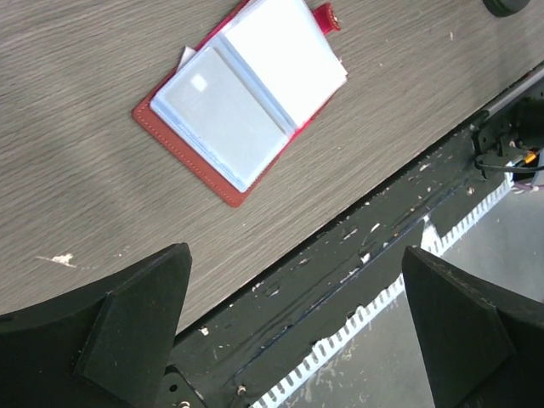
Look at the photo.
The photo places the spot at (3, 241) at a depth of 23.5 cm.
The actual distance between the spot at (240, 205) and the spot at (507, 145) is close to 36.9 cm.
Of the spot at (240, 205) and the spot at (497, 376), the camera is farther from the spot at (240, 205).
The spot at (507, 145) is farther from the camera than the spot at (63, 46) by 21.8 cm.
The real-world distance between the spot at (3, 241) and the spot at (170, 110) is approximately 13.0 cm.
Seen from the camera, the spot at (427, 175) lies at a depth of 40.7 cm.
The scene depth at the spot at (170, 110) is 25.6 cm.
